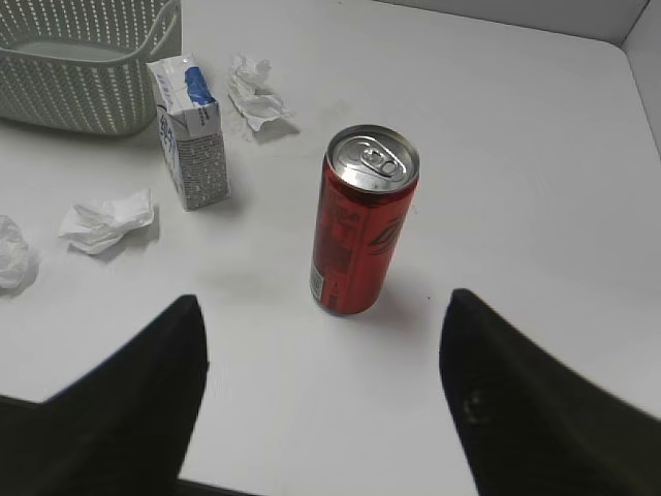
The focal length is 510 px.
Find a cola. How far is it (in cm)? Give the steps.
Location: (363, 225)
Edges: (316, 215), (402, 226)
Span in the image = sqrt((402 - 316)**2 + (226 - 215)**2) = 87 px
True span ~ 5.2 cm
Depth = focal length * true span / span in the image = 510 * 5.2 / 87 = 30.5 cm
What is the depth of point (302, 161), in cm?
47.8
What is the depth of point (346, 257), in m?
0.31
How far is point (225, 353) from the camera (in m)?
0.35
